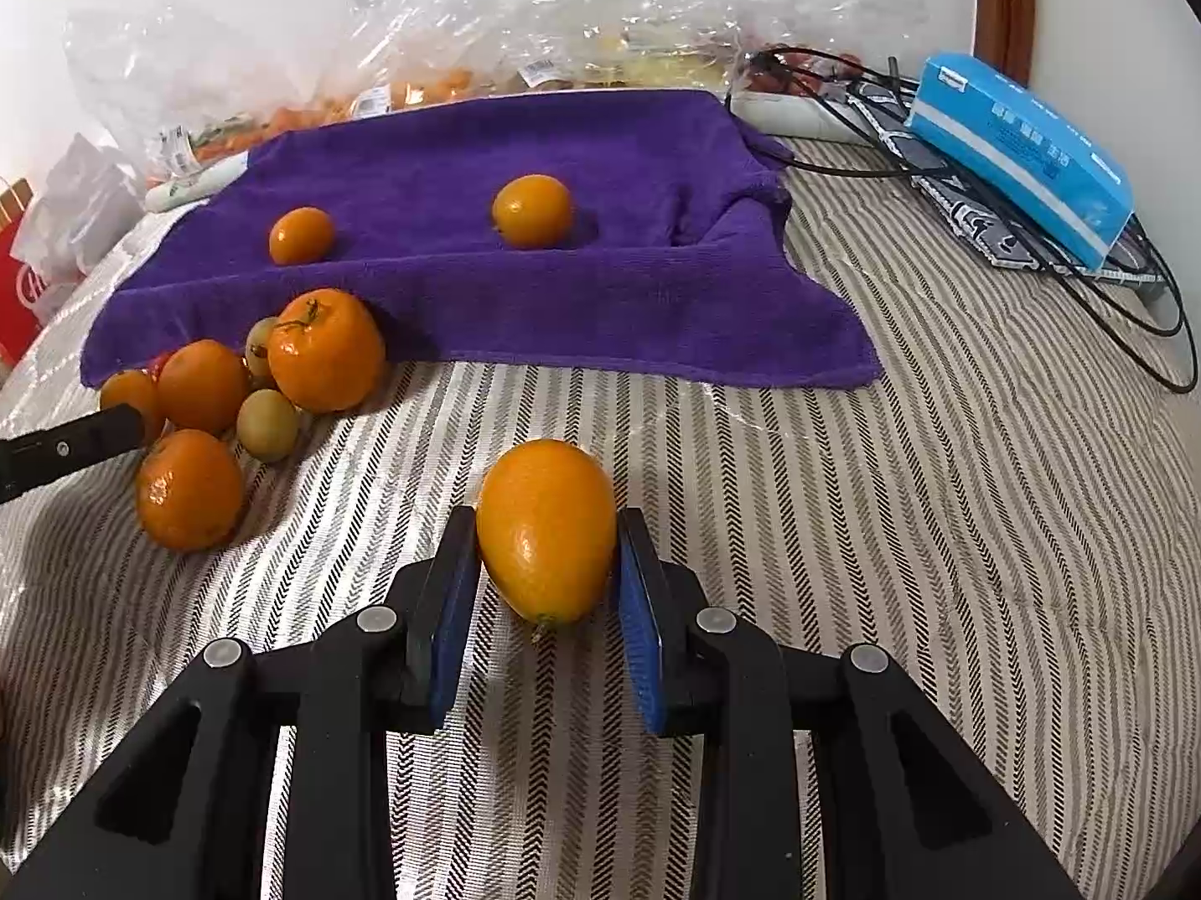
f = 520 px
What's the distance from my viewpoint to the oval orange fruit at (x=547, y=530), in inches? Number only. 3.9
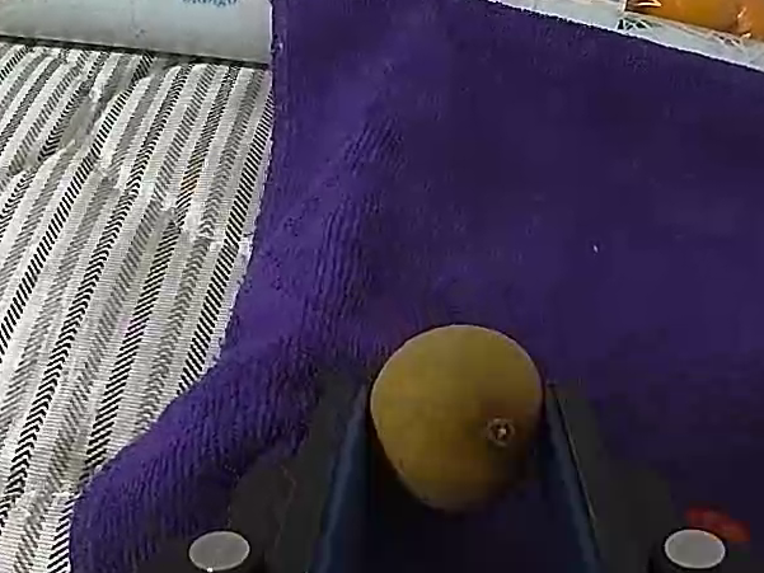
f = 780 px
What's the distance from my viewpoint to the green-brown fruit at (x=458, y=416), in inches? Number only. 4.2
